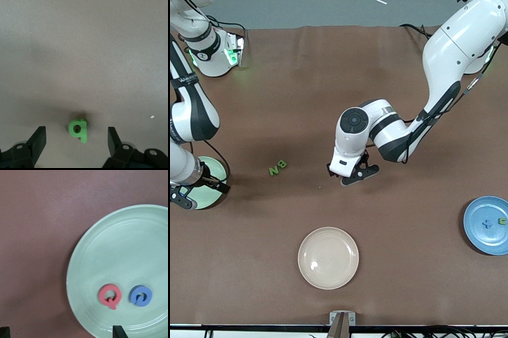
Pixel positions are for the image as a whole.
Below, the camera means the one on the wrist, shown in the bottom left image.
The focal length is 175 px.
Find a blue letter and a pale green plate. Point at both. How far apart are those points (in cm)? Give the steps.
Blue letter: pixel (140, 295), depth ≈ 25.3 cm
Pale green plate: pixel (139, 274), depth ≈ 25.3 cm
Offset across the image ≈ 3.1 cm
Depth offset = 25.3 − 25.3 = 0.0 cm
Total distance = √(offset across the image² + depth offset²) = √(3.1² + 0.0²) = 3.1 cm
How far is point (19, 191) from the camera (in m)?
0.23
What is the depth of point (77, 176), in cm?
22.7
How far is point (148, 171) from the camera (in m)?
0.23
